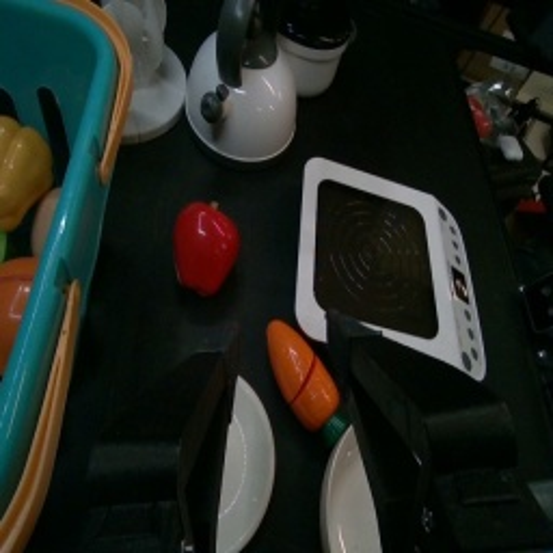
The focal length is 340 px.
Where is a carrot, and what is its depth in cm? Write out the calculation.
Location: (301, 372)
Edges: (280, 384), (317, 359)
Size in pixels = √((317 − 280)² + (384 − 359)²) = 45 px
Real size ≈ 3.1 cm
Depth = focal length × real size / size in pixels = 340 × 3.1 / 45 = 23.4 cm
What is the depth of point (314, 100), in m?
0.420
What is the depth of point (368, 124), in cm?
42.4
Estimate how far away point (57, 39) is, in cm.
21.4
